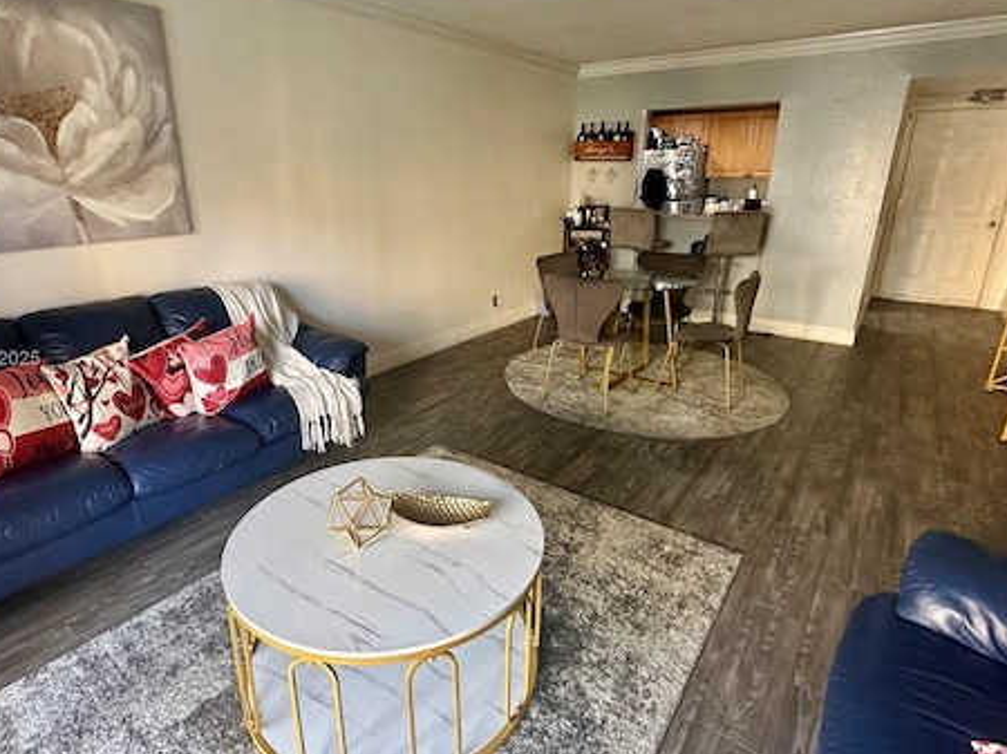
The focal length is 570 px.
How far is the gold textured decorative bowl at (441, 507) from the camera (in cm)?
177.1
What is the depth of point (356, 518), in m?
1.751
